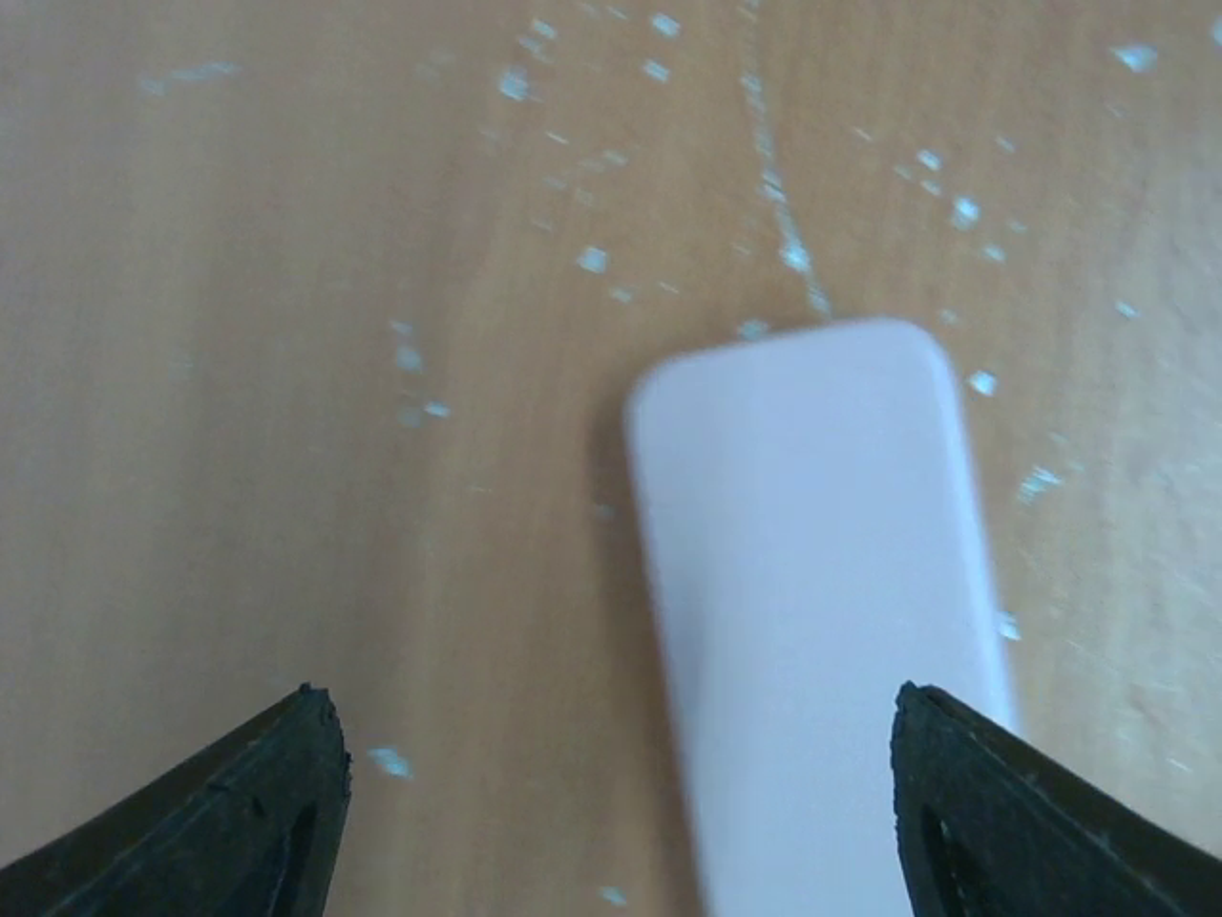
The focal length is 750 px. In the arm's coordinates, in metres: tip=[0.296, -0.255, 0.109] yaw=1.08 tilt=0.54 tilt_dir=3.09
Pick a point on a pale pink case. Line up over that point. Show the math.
Pale pink case: pixel (812, 530)
Going straight down, the gripper lands at: (693, 637)
Gap right in the picture: about 0.025 m
Gap up in the picture: about 0.023 m
Picture right, in the arm's axes = (cos(yaw), sin(yaw)) = (cos(1.08), sin(1.08)) = (0.471, 0.882)
Picture up, in the arm's axes = (-sin(yaw), cos(yaw)) = (-0.882, 0.471)
Move = gap right * picture right + gap up * picture up = 0.025 * (0.471, 0.882) + 0.023 * (-0.882, 0.471) = (-0.009, 0.033) m
Goal = tip + move = (0.296, -0.255) + (-0.009, 0.033) = (0.287, -0.222) m
Distance to move = sqrt((-0.009)^2 + 0.033^2) = 0.034 m
Lined up to begin with (within 0.02 m)? 0.034 >= 0.02, so no
